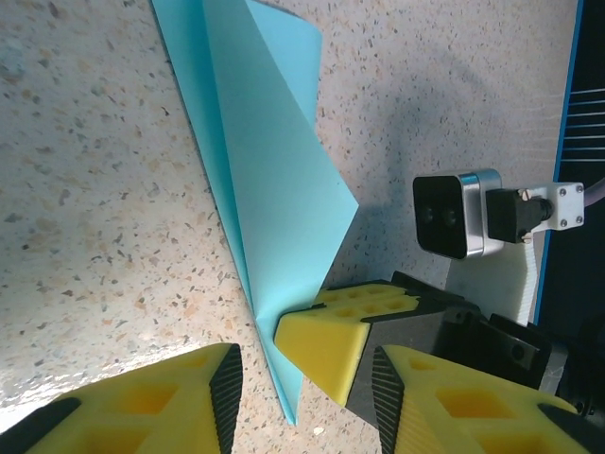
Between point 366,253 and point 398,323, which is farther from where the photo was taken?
point 366,253

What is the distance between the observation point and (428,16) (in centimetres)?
24.3

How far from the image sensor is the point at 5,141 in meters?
0.10

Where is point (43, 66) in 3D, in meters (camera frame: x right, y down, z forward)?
(-0.072, -0.044, 0.101)

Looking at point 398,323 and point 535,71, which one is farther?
point 535,71

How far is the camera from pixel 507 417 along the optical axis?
0.06m

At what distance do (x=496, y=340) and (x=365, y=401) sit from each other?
0.07 m

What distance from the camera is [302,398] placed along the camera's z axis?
197mm

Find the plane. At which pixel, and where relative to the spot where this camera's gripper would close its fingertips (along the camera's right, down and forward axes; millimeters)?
(274, 181), offset (-12, -52, 53)

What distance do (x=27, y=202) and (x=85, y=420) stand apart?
0.237 ft

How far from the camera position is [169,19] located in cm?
12.3

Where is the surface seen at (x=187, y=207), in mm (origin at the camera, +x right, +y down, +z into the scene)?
(-43, -7, 137)

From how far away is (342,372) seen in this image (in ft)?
0.47

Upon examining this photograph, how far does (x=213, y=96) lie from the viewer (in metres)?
0.14

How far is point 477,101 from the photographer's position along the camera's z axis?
31.8 cm

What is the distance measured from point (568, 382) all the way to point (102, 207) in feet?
0.73

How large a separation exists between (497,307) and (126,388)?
0.17 meters

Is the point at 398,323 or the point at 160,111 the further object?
the point at 398,323
